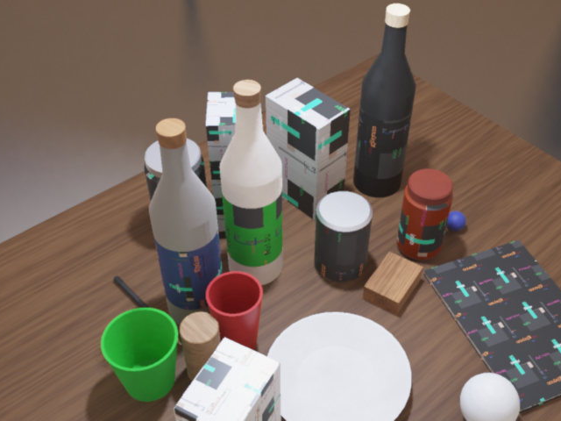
I'd like the distance from the camera to the cup at <236, 300>. Use a full sentence. The image puts the cup at <236, 300> at a depth of 34.7 inches.
Are the camera and the surface at <201, 136> separated by more than 70 inches? (Y/N) Y
what is distance of the plate at <340, 370> to the camera
Use a full sentence. The z-distance from the camera to the plate at <340, 370> is 34.1 inches.
